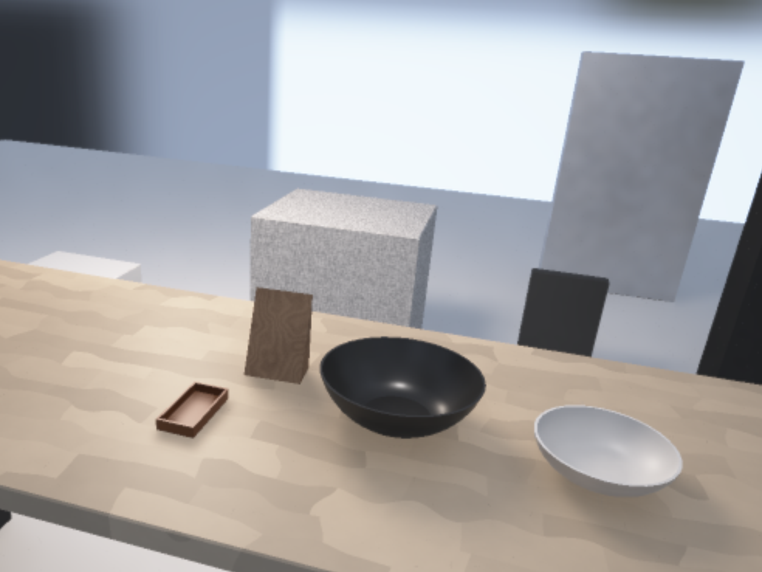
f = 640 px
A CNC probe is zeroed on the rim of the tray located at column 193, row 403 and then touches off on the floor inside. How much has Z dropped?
11 mm

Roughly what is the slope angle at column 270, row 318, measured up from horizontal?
66 deg

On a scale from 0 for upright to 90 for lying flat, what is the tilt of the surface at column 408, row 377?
46 deg

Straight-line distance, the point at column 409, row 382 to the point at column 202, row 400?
256 mm

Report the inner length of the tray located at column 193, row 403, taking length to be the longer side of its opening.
84 mm

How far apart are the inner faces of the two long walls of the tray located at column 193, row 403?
40 mm

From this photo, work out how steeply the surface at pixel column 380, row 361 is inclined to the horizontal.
55 deg

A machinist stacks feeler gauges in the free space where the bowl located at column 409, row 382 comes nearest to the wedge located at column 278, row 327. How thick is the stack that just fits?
48 mm

